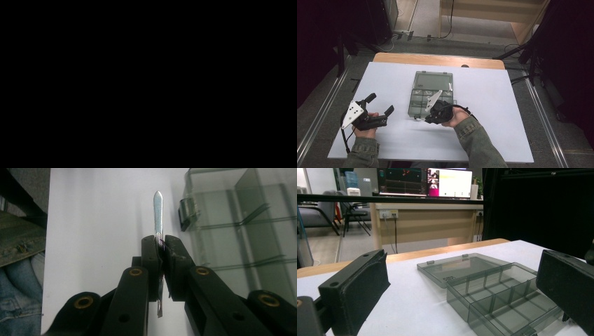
Now find how far the spot at (269,326) is from the spot at (64,218). In inches, please. Leave out the unit.
Answer:
8.4
is the spot at (54,211) nearer to camera compared to the spot at (269,326)
Answer yes or no.
Answer:
no
In this image, is the spot at (64,218) over 4 inches away from the camera? Answer yes or no.
Answer:
yes
Who is nearer to the camera, the spot at (9,276) or the spot at (92,199)?
Answer:
spot at (92,199)
The spot at (277,196) is how far from the spot at (54,211)? In inches, please. Leave out the unit.
Answer:
10.8
Distance of the spot at (10,257) relative to the spot at (92,199)? In inches, please. Leave out the unit.
Answer:
9.6
In this image, which is closer: the spot at (10,257) or the spot at (277,196)?
Answer:
spot at (277,196)
